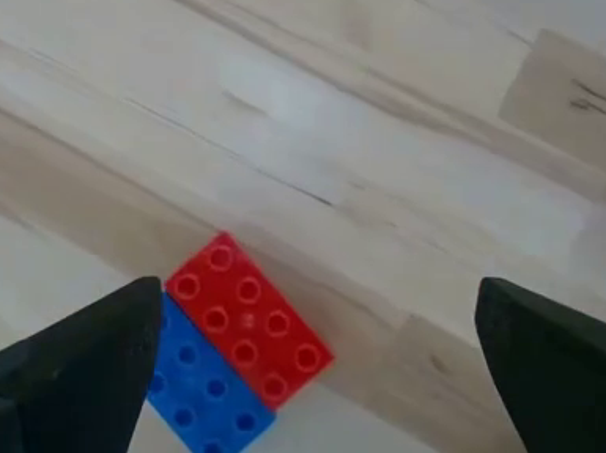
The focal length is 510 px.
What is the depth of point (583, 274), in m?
0.202
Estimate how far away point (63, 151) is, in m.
0.217
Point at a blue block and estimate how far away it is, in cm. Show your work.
Position in the image: (216, 416)
Opposite edges: (159, 411), (220, 357)
Size in pixels = √((220 − 159)² + (411 − 357)²) = 81 px
Real size ≈ 3.0 cm
Depth = focal length × real size / size in pixels = 510 × 3.0 / 81 = 18.9 cm
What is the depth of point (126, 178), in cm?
21.5
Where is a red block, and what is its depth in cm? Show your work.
Position in the image: (221, 288)
Opposite edges: (192, 257), (303, 383)
Size in pixels = √((303 − 192)² + (383 − 257)²) = 168 px
Real size ≈ 6.2 cm
Depth = focal length × real size / size in pixels = 510 × 6.2 / 168 = 18.8 cm
